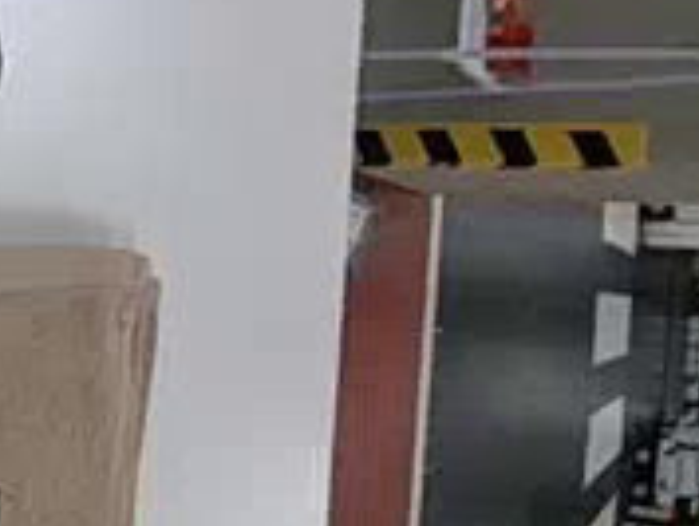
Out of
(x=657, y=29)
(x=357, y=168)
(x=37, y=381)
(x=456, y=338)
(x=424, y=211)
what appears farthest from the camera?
(x=456, y=338)

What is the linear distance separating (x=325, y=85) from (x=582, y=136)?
1.60 meters

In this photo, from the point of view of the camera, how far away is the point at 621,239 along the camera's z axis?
7.33m

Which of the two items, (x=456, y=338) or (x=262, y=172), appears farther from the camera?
(x=456, y=338)

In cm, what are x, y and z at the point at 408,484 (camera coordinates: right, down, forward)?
(21.7, 81.7, 314.0)

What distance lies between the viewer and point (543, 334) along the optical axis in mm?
4862

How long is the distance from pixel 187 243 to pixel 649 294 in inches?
368.85

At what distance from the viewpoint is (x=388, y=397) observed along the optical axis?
291.4cm

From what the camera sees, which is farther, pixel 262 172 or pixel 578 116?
pixel 578 116

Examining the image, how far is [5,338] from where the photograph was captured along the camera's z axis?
0.903 ft

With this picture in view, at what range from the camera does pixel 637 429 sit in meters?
8.90

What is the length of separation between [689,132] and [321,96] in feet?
5.26

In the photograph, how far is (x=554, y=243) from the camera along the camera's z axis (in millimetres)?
5004

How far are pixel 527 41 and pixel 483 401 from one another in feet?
7.53

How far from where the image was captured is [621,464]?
26.557 ft

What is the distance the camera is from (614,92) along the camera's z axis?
6.439 feet

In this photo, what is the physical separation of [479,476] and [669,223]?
5396 mm

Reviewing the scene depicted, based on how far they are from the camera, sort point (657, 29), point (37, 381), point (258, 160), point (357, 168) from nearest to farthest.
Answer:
point (37, 381), point (258, 160), point (657, 29), point (357, 168)

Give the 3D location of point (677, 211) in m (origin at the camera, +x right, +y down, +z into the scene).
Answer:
(3.265, -0.508, 8.600)

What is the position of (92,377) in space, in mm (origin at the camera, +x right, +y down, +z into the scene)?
(-95, 42, 312)

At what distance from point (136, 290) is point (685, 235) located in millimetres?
8792

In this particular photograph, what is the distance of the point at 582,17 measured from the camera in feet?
6.60

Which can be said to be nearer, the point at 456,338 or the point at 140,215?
the point at 140,215
